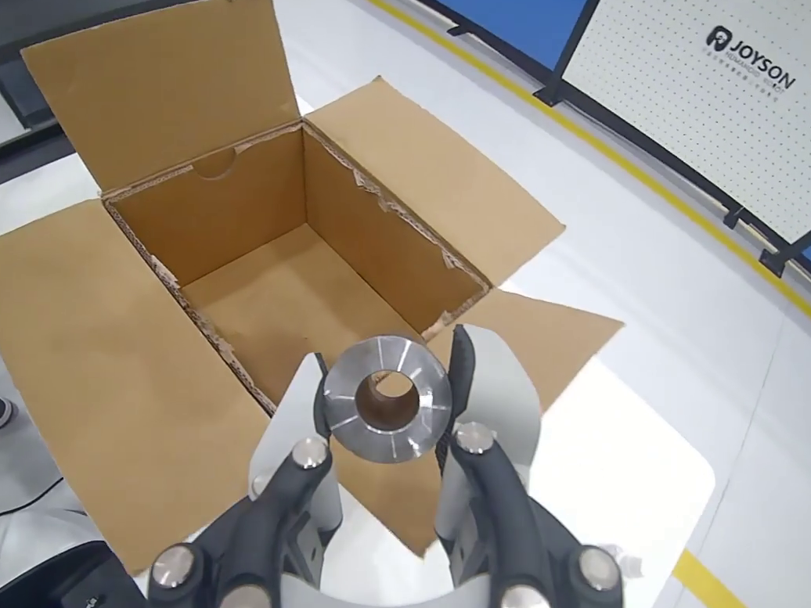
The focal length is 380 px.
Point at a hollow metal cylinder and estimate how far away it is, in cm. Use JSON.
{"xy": [380, 421], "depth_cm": 10.9}
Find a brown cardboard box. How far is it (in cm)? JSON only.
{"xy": [245, 237], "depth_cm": 49.7}
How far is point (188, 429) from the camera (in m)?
0.253
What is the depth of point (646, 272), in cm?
165.2
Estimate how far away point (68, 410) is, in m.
0.240
